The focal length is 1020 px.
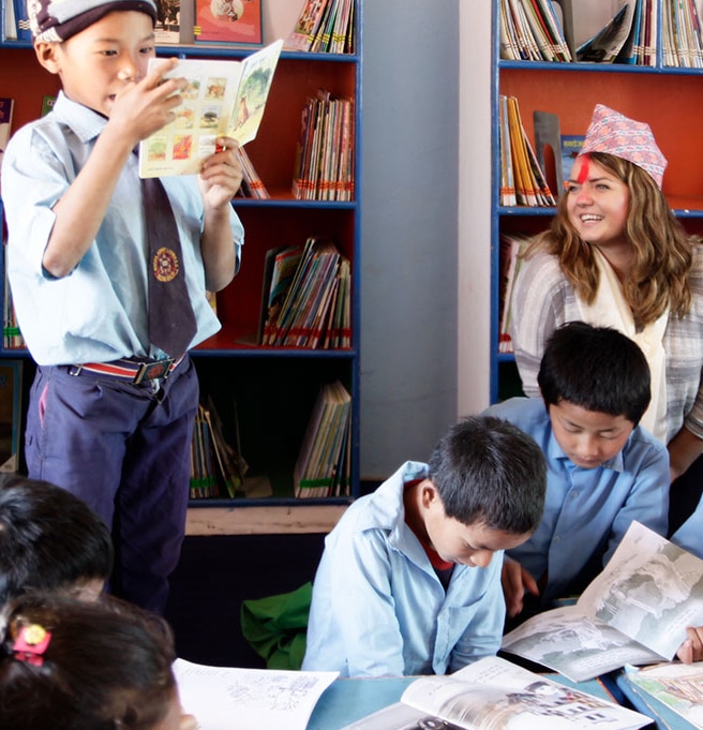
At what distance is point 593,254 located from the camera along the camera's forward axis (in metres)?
2.57

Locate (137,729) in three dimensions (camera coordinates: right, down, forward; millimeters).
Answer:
(-183, 312, 873)

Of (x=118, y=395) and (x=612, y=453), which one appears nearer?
(x=118, y=395)

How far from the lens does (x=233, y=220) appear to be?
191 cm

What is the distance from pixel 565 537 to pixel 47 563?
3.71 feet

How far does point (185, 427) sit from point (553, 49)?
1973mm

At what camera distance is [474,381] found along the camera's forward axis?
3.42 m

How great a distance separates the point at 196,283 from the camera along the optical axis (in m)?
1.79

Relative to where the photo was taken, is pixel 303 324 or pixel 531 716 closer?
pixel 531 716

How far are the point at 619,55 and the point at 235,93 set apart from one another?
195cm

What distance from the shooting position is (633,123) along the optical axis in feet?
8.60

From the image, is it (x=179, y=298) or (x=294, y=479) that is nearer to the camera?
(x=179, y=298)

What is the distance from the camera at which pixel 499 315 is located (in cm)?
329

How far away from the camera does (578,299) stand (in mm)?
2532

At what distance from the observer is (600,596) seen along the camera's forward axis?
68.5 inches

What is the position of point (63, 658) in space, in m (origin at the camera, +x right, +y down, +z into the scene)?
(-0.24, 0.24, 0.83)

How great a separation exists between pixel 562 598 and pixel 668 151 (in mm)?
2137

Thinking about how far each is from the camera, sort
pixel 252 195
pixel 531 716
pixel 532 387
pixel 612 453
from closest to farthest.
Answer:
pixel 531 716, pixel 612 453, pixel 532 387, pixel 252 195

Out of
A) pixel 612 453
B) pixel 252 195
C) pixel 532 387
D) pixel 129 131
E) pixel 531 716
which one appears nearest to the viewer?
pixel 531 716

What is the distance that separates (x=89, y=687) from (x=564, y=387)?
52.5 inches

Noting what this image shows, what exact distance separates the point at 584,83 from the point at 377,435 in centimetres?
142

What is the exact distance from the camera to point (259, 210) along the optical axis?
352 cm

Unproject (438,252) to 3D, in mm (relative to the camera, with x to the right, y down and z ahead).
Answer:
(310, -399, 3631)
